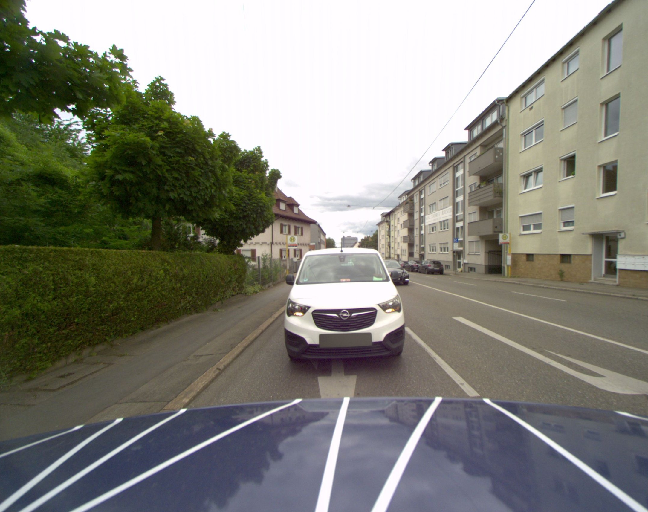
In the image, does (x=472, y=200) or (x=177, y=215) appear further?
(x=472, y=200)

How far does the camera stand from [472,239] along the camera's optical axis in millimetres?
25161

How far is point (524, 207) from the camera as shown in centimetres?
1781

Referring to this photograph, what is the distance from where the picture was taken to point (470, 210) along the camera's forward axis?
25737 millimetres

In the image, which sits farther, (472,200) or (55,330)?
(472,200)

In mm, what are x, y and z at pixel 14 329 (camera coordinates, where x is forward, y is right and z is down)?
(3393, -3469, 836)

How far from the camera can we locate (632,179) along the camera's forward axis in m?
10.8

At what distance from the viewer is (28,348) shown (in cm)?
358

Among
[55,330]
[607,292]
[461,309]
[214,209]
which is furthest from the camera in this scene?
[607,292]

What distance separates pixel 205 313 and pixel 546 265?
62.4 feet

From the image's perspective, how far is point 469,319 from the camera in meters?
6.76

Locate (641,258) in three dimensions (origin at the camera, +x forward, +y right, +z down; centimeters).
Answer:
(1040, 1352, 13)

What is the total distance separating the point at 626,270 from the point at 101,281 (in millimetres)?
18180

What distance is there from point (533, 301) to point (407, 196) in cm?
4620

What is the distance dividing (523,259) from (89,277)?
22115 millimetres

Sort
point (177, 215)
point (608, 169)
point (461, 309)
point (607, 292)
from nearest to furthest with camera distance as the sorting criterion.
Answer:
point (177, 215)
point (461, 309)
point (607, 292)
point (608, 169)

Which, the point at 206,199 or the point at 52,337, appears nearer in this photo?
the point at 52,337

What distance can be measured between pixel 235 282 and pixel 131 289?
4868 mm

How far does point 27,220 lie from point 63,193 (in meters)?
1.40

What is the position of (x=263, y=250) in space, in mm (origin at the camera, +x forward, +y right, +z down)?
(29828, -6309, -580)

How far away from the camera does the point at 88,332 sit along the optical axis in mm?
4328

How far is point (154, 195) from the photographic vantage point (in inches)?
222

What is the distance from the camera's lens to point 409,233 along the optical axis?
4893 centimetres
